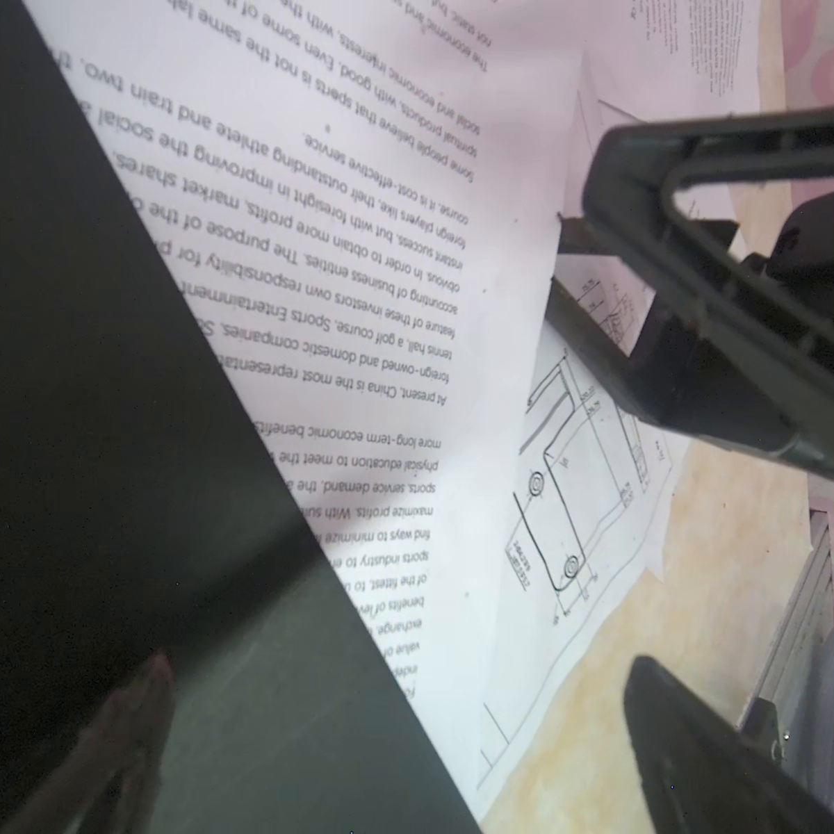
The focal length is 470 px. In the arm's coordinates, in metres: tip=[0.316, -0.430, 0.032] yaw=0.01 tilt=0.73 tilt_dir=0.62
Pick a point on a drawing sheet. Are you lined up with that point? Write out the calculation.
Drawing sheet: at (574, 506)
Spot straight below the gripper: (321, 628)
Gap right in the image ≈ 0.113 m
Gap up in the image ≈ 0.011 m
Image right, in the arm's axes = (cos(yaw), sin(yaw)) = (cos(0.01), sin(0.01)) = (1.000, 0.010)
Image up, in the arm's axes = (-sin(yaw), cos(yaw)) = (-0.010, 1.000)
Move = gap right * image right + gap up * image up = 0.113 * (1.000, 0.010) + 0.011 * (-0.010, 1.000) = (0.113, 0.012) m
Target = tip + move = (0.316, -0.430) + (0.113, 0.012) = (0.429, -0.418) m
Length of the move = sqrt(0.113^2 + 0.012^2) = 0.114 m
Lined up (within 0.02 m)? 0.114 >= 0.02, so no
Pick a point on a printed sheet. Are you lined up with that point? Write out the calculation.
Printed sheet: at (356, 289)
Spot straight below the gripper: (321, 628)
Gap right in the image ≈ 0.013 m
Gap up in the image ≈ 0.079 m
Image right, in the arm's axes = (cos(yaw), sin(yaw)) = (cos(0.01), sin(0.01)) = (1.000, 0.010)
Image up, in the arm's axes = (-sin(yaw), cos(yaw)) = (-0.010, 1.000)
Move = gap right * image right + gap up * image up = 0.013 * (1.000, 0.010) + 0.079 * (-0.010, 1.000) = (0.012, 0.079) m
Target = tip + move = (0.316, -0.430) + (0.012, 0.079) = (0.328, -0.351) m
Length of the move = sqrt(0.012^2 + 0.079^2) = 0.080 m
Lined up (within 0.02 m)? 0.080 >= 0.02, so no
